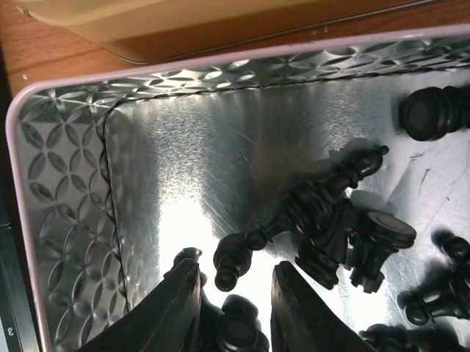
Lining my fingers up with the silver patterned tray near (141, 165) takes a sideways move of 0.042 m to the left.
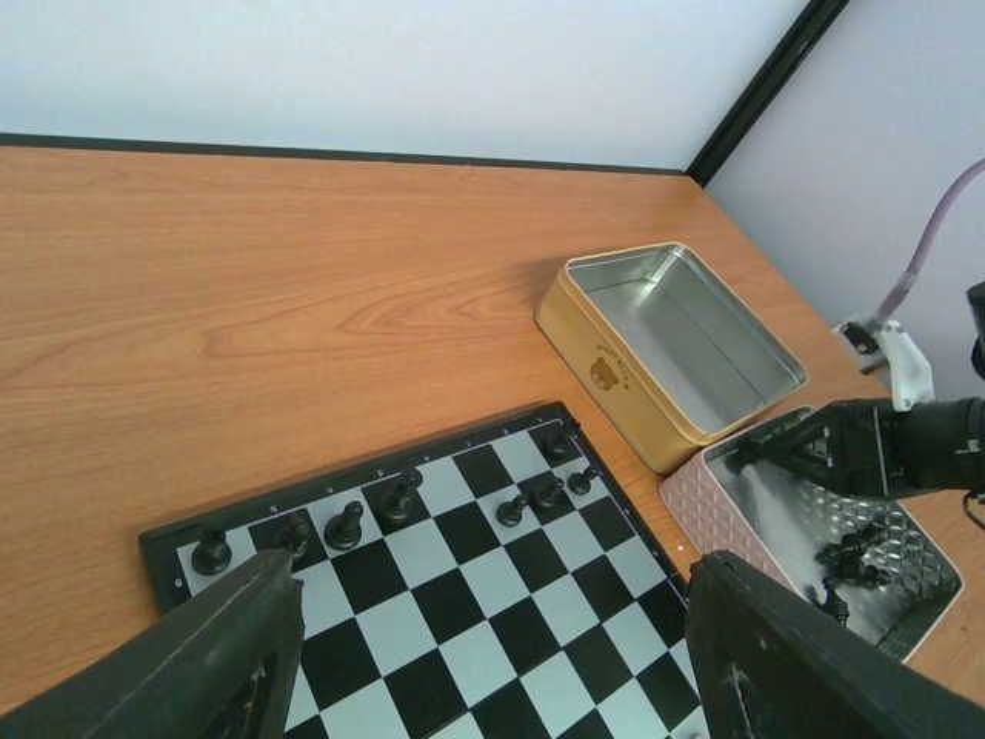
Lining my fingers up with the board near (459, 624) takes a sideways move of 0.018 m to the left.
